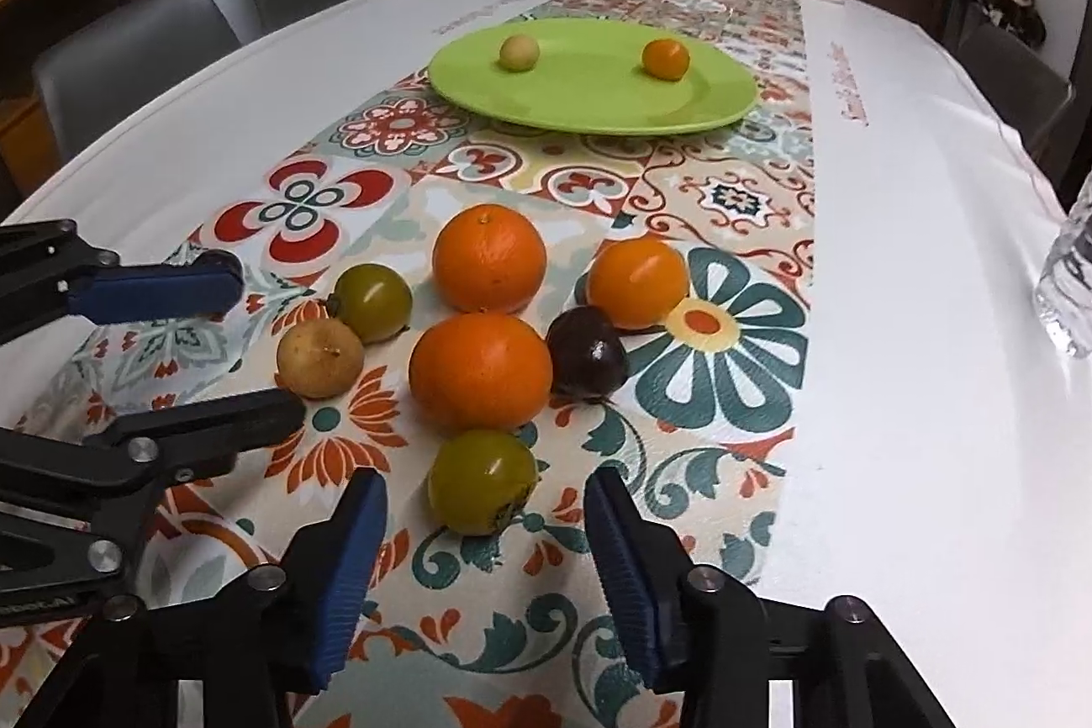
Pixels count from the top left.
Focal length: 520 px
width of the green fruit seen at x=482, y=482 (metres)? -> 0.024 metres
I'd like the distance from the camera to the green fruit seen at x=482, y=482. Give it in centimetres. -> 12.0 centimetres
